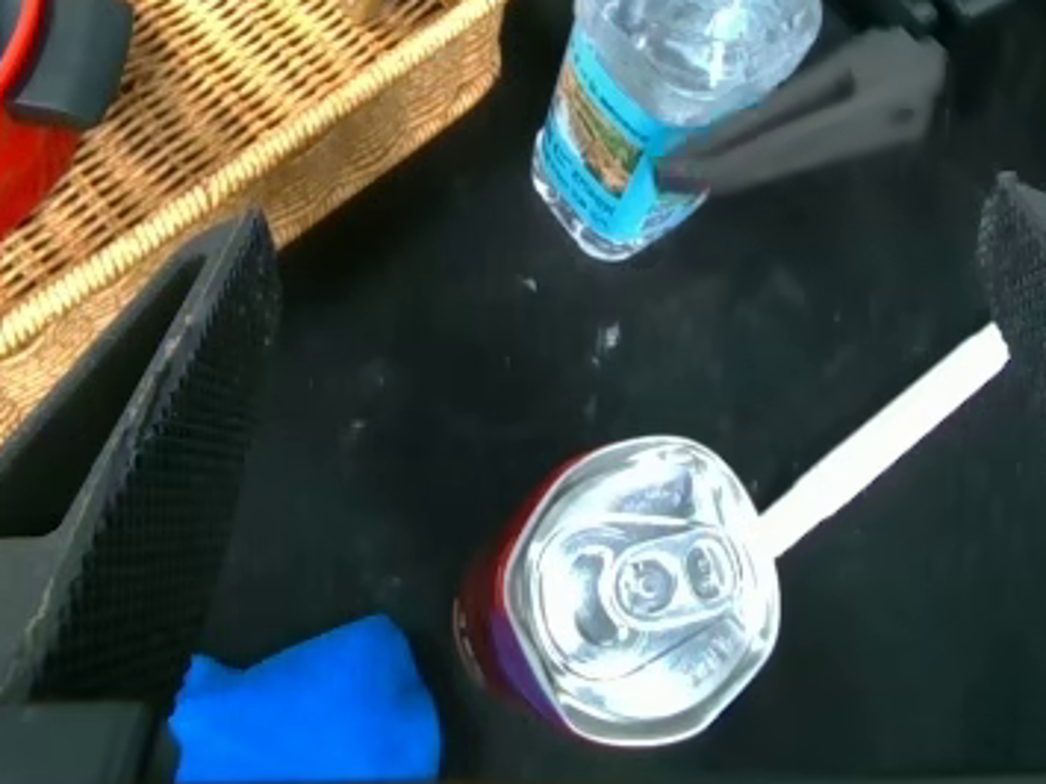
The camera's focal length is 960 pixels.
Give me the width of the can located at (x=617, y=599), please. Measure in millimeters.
About 51 millimeters.
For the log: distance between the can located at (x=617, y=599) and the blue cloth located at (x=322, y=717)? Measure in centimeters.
About 12.0 centimeters.
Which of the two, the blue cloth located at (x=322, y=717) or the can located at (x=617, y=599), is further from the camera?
The blue cloth.
